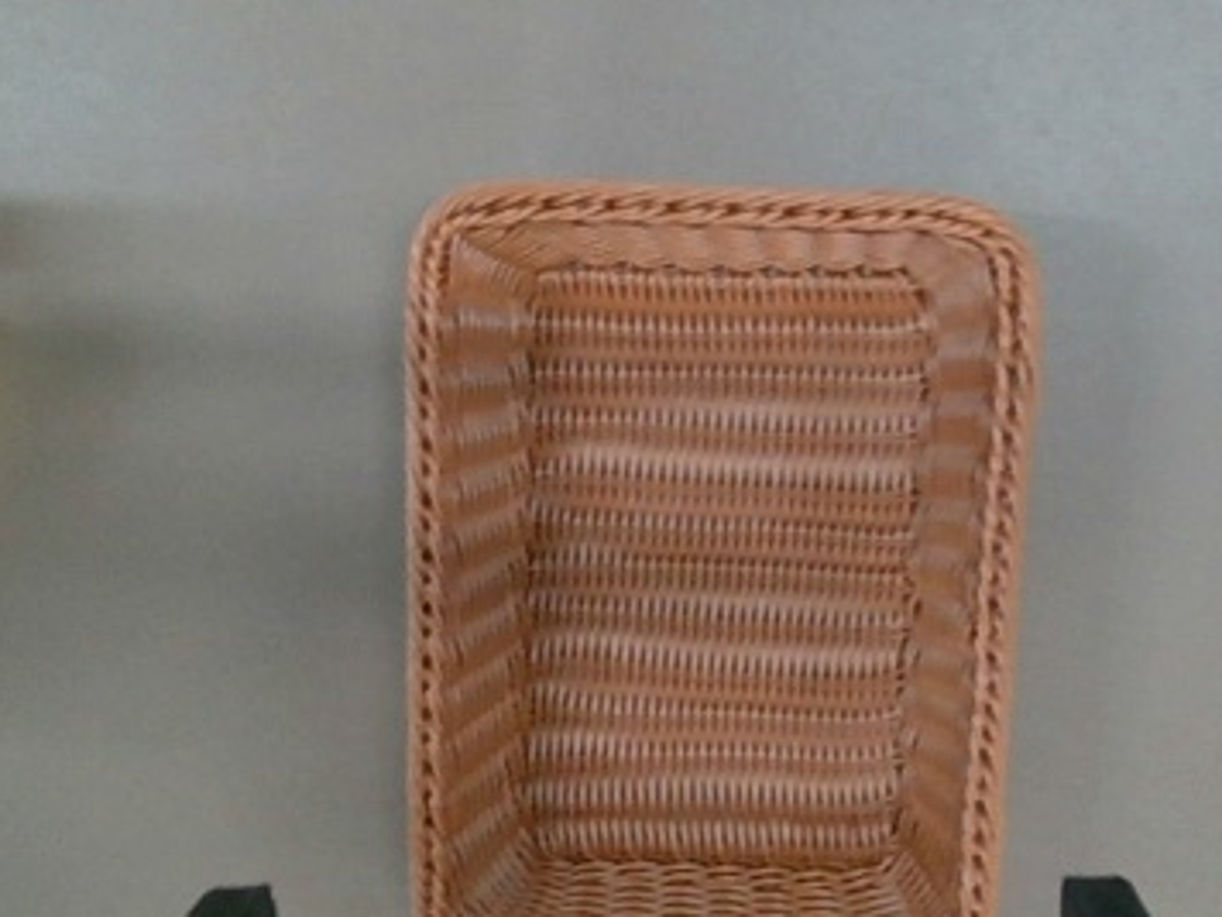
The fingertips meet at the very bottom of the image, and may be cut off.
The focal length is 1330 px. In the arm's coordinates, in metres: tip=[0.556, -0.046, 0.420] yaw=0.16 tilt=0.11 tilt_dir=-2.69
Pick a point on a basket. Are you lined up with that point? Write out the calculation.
Basket: pixel (719, 424)
Spot straight below the gripper: (824, 417)
Gap right in the picture ≈ -0.046 m
Gap up in the picture ≈ -0.003 m
Picture right, in the arm's axes = (cos(yaw), sin(yaw)) = (cos(0.16), sin(0.16)) = (0.987, 0.159)
Picture up, in the arm's axes = (-sin(yaw), cos(yaw)) = (-0.159, 0.987)
Move = gap right × picture right + gap up × picture up = -0.046 × (0.987, 0.159) + (-0.003) × (-0.159, 0.987) = (-0.045, -0.010) m
Target = tip + move = (0.556, -0.046) + (-0.045, -0.010) = (0.511, -0.056) m
Distance to move = √((-0.045)² + (-0.010)²) = 0.046 m
Lined up (within 0.02 m)? 0.046 ≥ 0.02, so no
